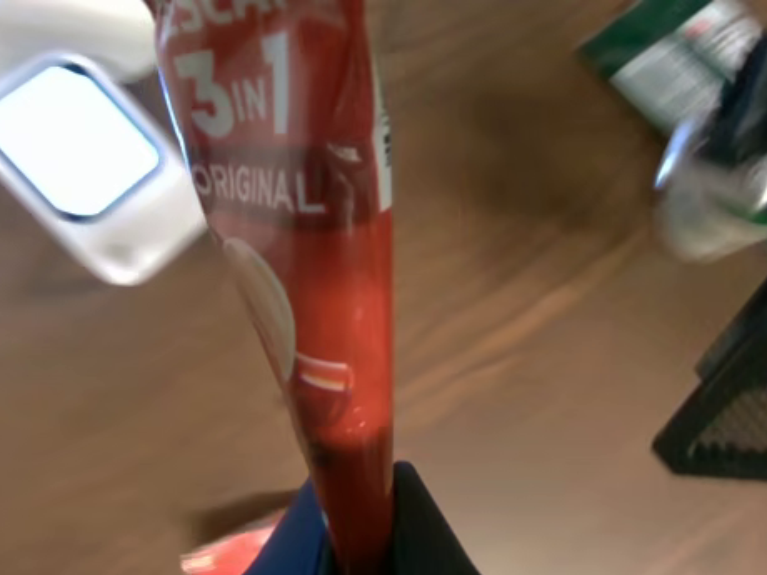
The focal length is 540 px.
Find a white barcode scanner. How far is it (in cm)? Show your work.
Pixel: (72, 144)
Edge pixels: (35, 216), (144, 114)
Span in pixels = √((144 - 35)² + (216 - 114)²) = 149 px
True span ≈ 9.1 cm
Distance = focal length × true span / span in pixels = 540 × 9.1 / 149 = 33.0 cm
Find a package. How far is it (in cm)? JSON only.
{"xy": [269, 72], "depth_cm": 4.9}
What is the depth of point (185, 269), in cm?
39.1
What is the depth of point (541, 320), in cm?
39.7
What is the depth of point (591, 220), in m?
0.42
